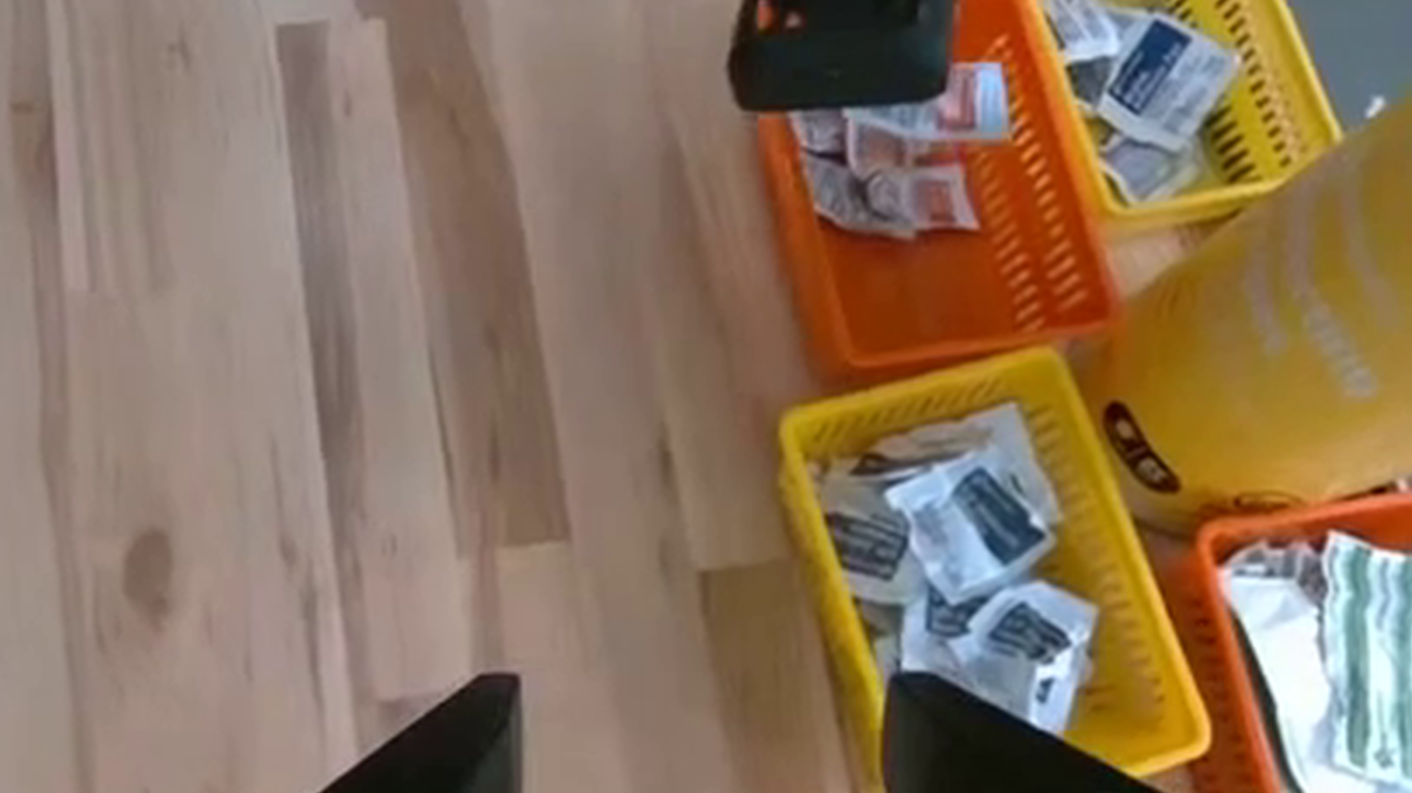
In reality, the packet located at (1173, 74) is 0.045 m wide.
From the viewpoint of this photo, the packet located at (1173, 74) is 0.486 m away.
